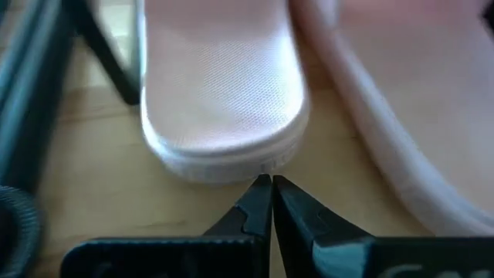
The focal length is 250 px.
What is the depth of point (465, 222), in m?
0.105
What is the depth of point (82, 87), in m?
0.145
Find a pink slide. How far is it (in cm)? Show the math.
Pixel: (220, 86)
Endpoints: (140, 93), (305, 87)
Size in the image = sqrt((305 - 140)^2 + (93 - 87)^2) = 165 px
Real size ≈ 7.7 cm
Distance = focal length * real size / size in the image = 250 * 7.7 / 165 = 11.7 cm
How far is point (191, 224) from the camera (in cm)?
11.5
